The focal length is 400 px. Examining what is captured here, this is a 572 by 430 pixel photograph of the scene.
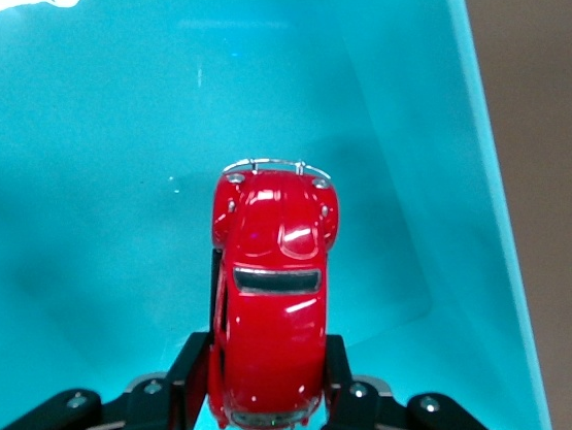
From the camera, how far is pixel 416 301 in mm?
210

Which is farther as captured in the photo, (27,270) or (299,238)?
(27,270)

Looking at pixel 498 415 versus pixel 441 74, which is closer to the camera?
pixel 441 74

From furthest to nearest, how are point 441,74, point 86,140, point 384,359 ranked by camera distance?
point 384,359, point 86,140, point 441,74

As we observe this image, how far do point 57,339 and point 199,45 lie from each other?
0.162 meters

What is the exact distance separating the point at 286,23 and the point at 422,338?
16.4 cm

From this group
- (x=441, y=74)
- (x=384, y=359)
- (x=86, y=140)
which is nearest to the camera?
(x=441, y=74)

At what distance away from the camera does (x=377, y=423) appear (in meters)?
0.106

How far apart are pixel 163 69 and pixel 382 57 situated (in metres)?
0.084

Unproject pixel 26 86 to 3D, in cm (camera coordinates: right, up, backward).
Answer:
(-10.1, 5.0, -15.5)

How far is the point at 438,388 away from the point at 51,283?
19.0 centimetres

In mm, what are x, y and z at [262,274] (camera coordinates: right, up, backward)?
(-8, -19, -129)

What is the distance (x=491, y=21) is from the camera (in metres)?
0.160

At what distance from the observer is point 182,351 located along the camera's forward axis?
0.143 m

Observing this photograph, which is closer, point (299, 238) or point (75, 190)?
point (299, 238)

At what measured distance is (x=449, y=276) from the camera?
0.599 ft

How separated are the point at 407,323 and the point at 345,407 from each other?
120 millimetres

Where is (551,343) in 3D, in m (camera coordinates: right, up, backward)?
(0.162, -0.079, -0.238)

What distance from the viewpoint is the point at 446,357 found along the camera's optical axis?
19.4 cm

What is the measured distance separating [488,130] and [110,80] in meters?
0.139

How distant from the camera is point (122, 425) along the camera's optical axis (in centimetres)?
10.5

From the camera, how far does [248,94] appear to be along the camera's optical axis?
0.163 meters

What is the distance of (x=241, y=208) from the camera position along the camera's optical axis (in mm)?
134
